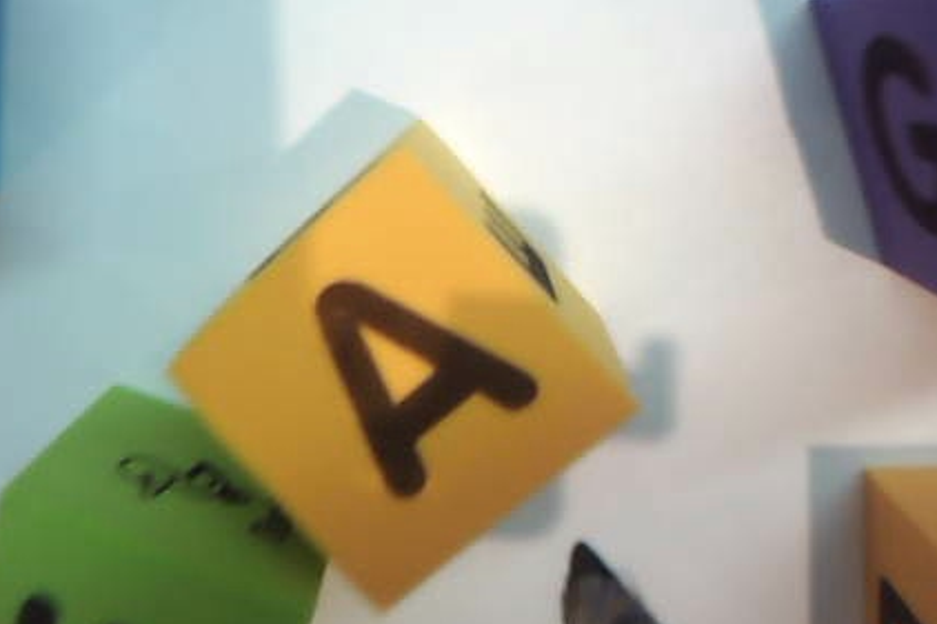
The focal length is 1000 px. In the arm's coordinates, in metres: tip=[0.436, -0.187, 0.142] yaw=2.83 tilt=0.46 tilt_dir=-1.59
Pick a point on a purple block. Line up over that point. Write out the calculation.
Purple block: at (933, 45)
Going straight down, the gripper lands at: (336, 420)
Offset right in the image: about 0.077 m
Offset up in the image: about 0.054 m
Image right, in the arm's axes = (cos(yaw), sin(yaw)) = (cos(2.83), sin(2.83)) = (-0.952, 0.307)
Image up, in the arm's axes = (-sin(yaw), cos(yaw)) = (-0.307, -0.952)
Move = offset right * image right + offset up * image up = 0.077 * (-0.952, 0.307) + 0.054 * (-0.307, -0.952) = (-0.090, -0.028) m
Goal = tip + move = (0.436, -0.187) + (-0.090, -0.028) = (0.346, -0.215) m
Distance to move = sqrt((-0.090)^2 + (-0.028)^2) = 0.094 m
Already lined up (within 0.02 m)? 0.094 >= 0.02, so no
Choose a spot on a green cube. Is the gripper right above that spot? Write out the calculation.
Green cube: at (143, 578)
Going straight down, the gripper lands at: (336, 420)
Offset right in the image: about -0.029 m
Offset up in the image: about -0.027 m
Image right, in the arm's axes = (cos(yaw), sin(yaw)) = (cos(2.83), sin(2.83)) = (-0.952, 0.307)
Image up, in the arm's axes = (-sin(yaw), cos(yaw)) = (-0.307, -0.952)
Move = offset right * image right + offset up * image up = -0.029 * (-0.952, 0.307) + (-0.027) * (-0.307, -0.952) = (0.036, 0.017) m
Goal = tip + move = (0.436, -0.187) + (0.036, 0.017) = (0.472, -0.170) m
Distance to move = sqrt(0.036^2 + 0.017^2) = 0.040 m
Lined up (within 0.02 m)? 0.040 >= 0.02, so no
